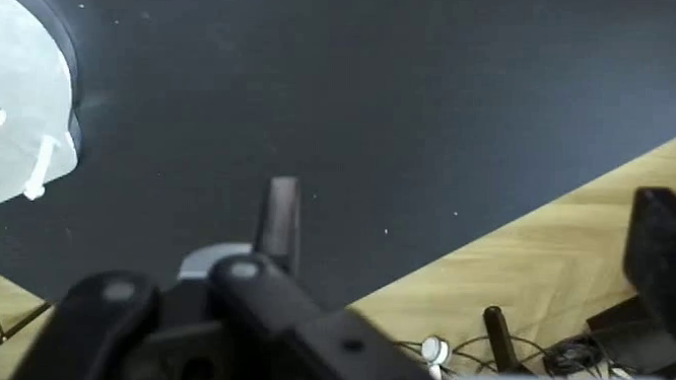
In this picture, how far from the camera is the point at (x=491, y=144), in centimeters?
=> about 50.7 cm
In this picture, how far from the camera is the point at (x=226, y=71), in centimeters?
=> about 44.7 cm
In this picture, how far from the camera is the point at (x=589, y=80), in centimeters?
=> about 47.3 cm
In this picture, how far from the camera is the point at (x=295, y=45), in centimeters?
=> about 43.8 cm
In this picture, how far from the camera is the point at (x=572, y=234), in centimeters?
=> about 172.1 cm
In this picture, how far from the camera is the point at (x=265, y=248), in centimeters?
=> about 13.0 cm
